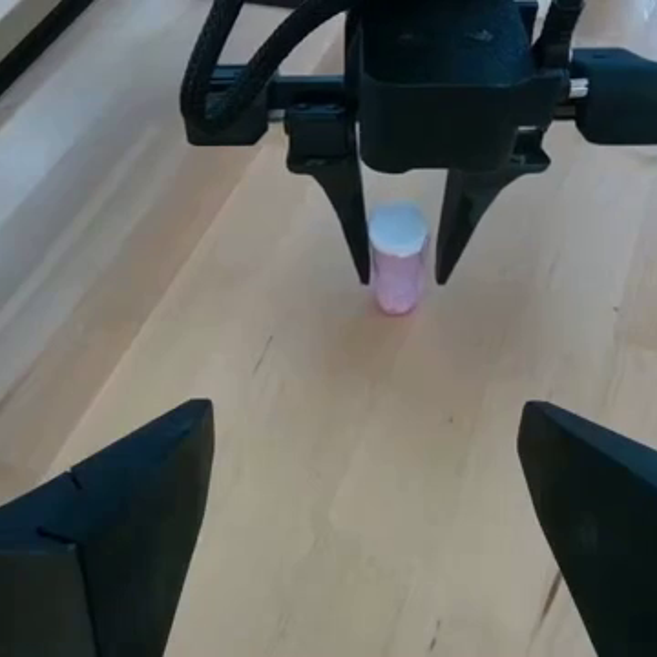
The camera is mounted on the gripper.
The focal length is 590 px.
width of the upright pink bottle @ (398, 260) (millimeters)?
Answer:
25 millimeters.
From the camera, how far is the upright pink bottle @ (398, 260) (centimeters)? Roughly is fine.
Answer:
27 centimeters.
